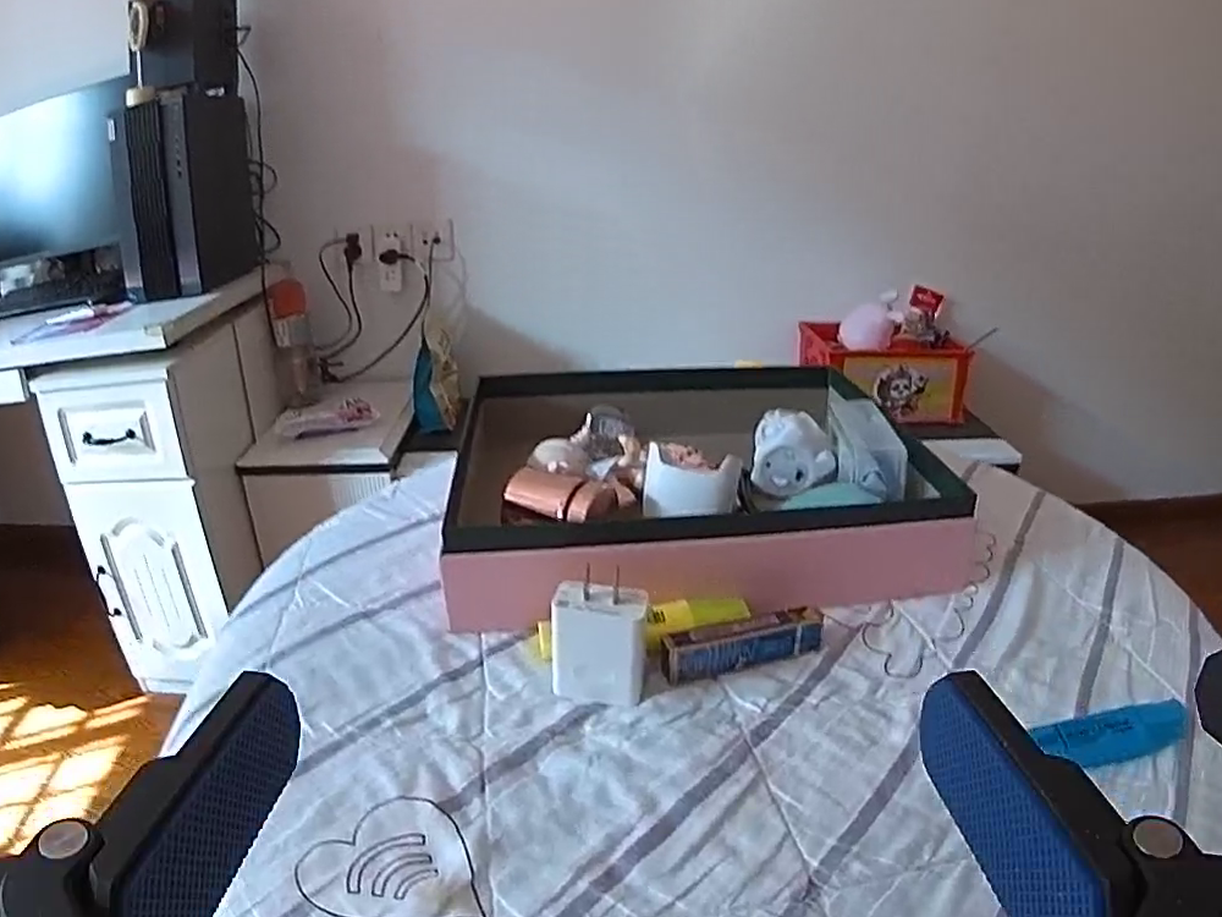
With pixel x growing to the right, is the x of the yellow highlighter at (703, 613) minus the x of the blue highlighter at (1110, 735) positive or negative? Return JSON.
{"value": "negative"}
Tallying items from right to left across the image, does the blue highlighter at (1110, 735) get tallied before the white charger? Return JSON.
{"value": "yes"}
